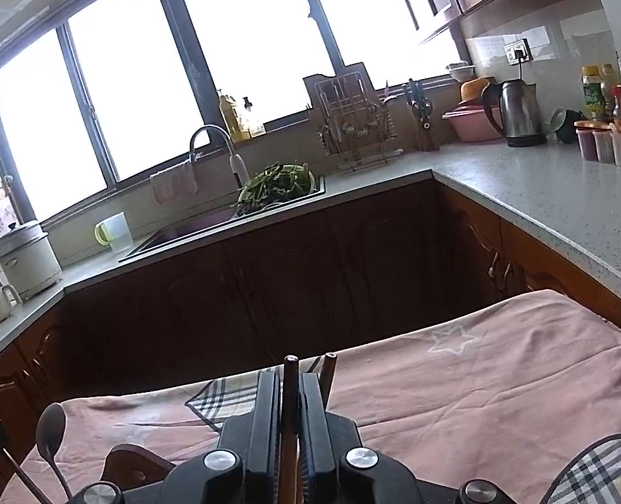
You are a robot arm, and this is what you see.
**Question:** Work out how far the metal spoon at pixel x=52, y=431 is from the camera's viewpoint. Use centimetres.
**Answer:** About 17.1 cm from the camera.

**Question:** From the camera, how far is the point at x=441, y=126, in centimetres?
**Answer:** Its depth is about 149.9 cm.

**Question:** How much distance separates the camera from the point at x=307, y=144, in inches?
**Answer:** It's about 65.1 in away.

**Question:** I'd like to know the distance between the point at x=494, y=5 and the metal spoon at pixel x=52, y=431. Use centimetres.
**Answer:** I get 143.1 cm.

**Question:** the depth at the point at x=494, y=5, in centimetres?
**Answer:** The point at x=494, y=5 sits about 97.7 cm away.

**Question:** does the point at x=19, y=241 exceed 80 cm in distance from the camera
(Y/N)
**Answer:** Y

